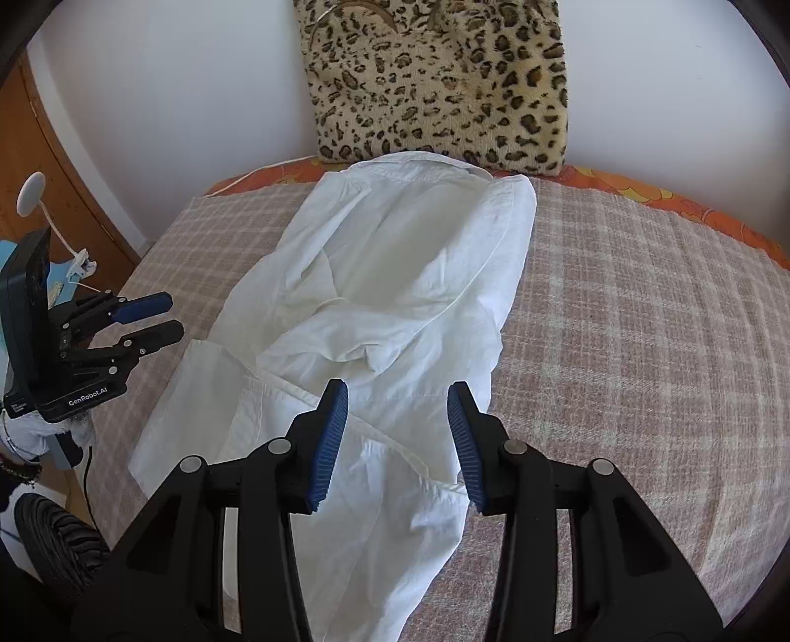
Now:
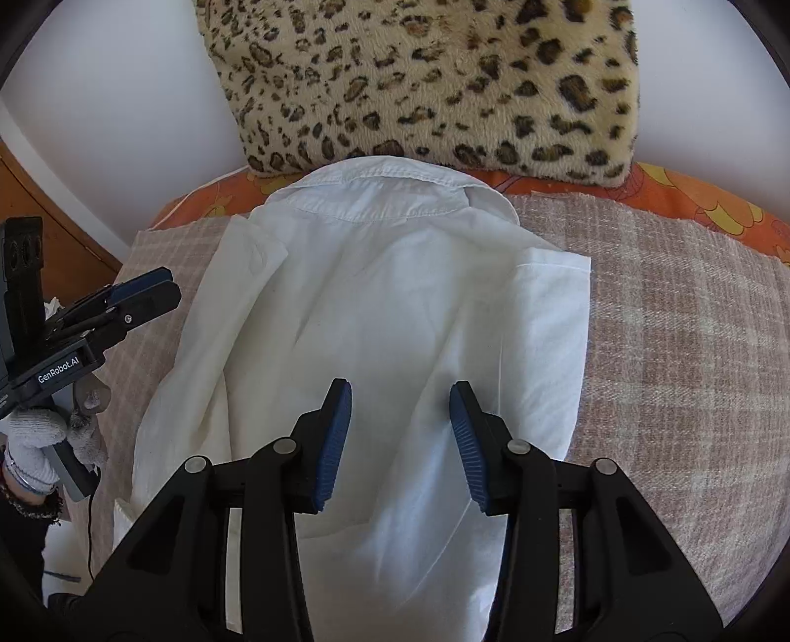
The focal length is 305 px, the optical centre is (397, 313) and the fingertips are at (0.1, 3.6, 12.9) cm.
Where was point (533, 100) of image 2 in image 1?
[507, 127]
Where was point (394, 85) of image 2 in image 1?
[433, 114]
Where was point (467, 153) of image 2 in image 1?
[470, 155]
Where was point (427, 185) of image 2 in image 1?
[450, 166]
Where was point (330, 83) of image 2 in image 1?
[393, 107]
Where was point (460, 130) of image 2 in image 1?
[467, 142]
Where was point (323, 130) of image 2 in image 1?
[384, 135]
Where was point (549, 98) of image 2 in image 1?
[515, 126]
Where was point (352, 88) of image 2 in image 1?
[408, 113]
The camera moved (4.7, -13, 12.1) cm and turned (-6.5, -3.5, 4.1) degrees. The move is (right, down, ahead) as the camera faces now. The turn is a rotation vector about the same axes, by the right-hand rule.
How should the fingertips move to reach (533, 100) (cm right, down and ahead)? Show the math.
In image 1: (507, 127)
Lens distortion: too large to triangulate
Depth ≈ 13.5 cm
Right of the camera ≈ 8.2 cm
Down from the camera ≈ -12.7 cm
From the fingertips = (right, down, depth) − fingertips = (8.2, -12.7, 13.5) − (0.1, 3.6, 12.9) = (8.1, -16.3, 0.6) cm
If I closed now, would that point be between the fingertips? no
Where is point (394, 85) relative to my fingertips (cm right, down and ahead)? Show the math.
In image 1: (433, 114)
Lens distortion: too large to triangulate
Depth ≈ 16.9 cm
Right of the camera ≈ -0.2 cm
Down from the camera ≈ -15.9 cm
From the fingertips = (right, down, depth) − fingertips = (-0.2, -15.9, 16.9) − (0.1, 3.6, 12.9) = (-0.3, -19.5, 4.0) cm
If I closed now, would that point be between the fingertips? no
